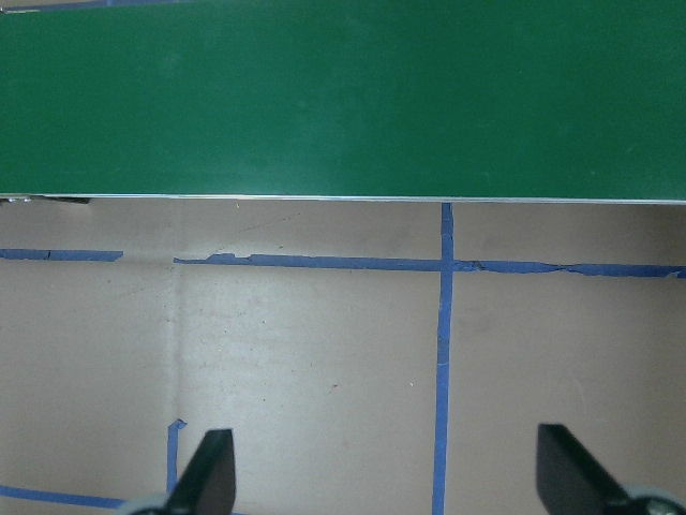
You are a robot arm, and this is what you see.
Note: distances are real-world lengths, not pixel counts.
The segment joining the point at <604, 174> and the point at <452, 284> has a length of 14.8 cm.
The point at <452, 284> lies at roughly 42.9 cm from the camera.
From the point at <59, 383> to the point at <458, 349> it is 38.7 cm.
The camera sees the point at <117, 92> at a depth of 38.9 cm.
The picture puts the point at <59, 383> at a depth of 48.7 cm.
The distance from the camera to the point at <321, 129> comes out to 36.5 cm.
